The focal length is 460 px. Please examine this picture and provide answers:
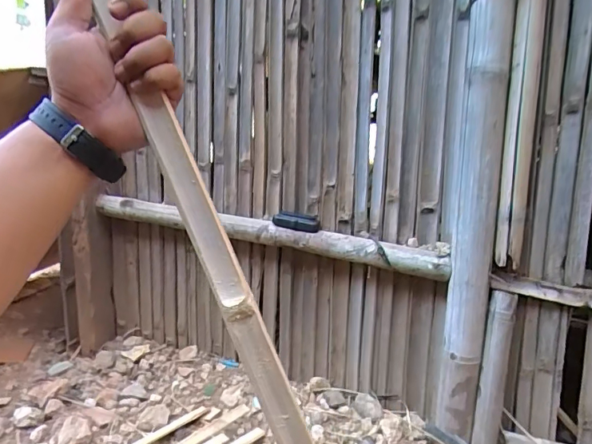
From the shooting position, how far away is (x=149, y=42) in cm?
34.0

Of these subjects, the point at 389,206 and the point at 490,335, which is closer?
the point at 490,335

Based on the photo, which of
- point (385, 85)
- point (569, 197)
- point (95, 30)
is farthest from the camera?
point (385, 85)

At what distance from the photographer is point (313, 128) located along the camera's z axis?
1001 mm

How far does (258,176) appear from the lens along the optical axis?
1.09 metres

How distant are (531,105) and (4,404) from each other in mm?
1290

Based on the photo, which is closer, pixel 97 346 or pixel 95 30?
pixel 95 30

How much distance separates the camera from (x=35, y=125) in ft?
1.13

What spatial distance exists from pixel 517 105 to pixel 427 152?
0.618ft

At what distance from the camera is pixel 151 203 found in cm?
116.1

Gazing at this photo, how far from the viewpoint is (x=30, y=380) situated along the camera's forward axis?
115.8cm

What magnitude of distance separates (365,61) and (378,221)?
13.48 inches

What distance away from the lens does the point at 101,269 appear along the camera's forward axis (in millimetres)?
1287

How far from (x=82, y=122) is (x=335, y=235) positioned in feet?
2.35

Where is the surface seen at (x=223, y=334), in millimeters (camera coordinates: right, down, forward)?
(-193, 298, 1212)

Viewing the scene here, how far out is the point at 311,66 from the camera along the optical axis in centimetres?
100.0

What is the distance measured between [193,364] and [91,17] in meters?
1.00

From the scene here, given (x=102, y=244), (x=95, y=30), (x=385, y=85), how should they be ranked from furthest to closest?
(x=102, y=244) > (x=385, y=85) > (x=95, y=30)

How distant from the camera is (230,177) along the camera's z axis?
1.13 meters

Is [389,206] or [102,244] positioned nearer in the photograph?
[389,206]

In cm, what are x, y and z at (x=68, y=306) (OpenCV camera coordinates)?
(-63.3, 23.4, 126.9)

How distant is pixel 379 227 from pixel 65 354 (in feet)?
3.06

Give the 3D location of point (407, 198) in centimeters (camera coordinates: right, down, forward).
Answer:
(24.0, -5.1, 98.1)
